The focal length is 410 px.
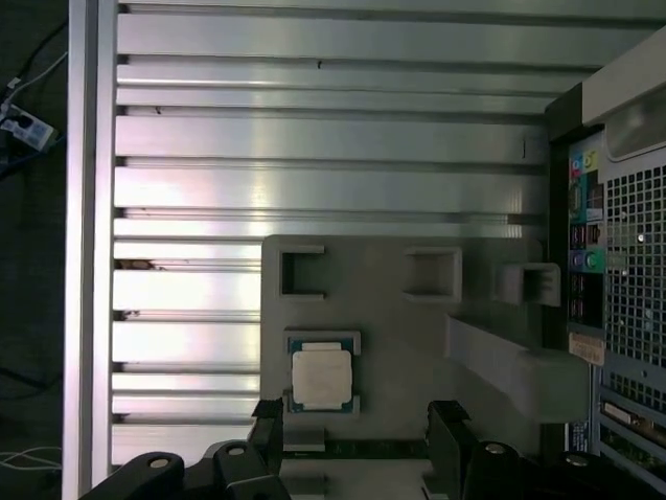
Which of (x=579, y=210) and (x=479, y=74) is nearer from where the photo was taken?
(x=579, y=210)

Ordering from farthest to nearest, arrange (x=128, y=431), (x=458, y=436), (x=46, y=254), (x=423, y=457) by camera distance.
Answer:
(x=46, y=254) > (x=128, y=431) > (x=423, y=457) > (x=458, y=436)

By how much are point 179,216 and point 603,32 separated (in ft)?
1.198

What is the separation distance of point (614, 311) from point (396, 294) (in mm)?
142

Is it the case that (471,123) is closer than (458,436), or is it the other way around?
(458,436)

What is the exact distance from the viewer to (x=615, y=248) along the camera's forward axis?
260 mm

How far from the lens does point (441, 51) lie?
12.81 inches

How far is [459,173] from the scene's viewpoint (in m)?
0.325

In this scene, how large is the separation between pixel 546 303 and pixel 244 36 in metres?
0.301

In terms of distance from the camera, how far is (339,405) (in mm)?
299

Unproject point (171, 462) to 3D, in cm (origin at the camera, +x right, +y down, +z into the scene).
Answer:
(-3.8, 5.0, 9.6)

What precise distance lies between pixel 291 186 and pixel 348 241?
61 mm

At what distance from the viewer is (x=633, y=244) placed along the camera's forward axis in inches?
9.64

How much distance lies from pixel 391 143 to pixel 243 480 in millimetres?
279

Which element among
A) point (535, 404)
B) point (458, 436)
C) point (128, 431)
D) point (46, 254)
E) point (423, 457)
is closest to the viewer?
point (458, 436)

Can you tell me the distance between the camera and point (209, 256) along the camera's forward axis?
1.047 ft

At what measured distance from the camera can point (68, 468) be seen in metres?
0.311

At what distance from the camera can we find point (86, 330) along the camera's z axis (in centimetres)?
31.5

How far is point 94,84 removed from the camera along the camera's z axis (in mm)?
320

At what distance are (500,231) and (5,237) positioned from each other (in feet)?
4.185

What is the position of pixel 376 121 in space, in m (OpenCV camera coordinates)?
(0.034, -0.100, 0.323)

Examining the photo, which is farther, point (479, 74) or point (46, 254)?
point (46, 254)

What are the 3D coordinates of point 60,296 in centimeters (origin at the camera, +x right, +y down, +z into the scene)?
(-73.6, 12.5, 110.1)
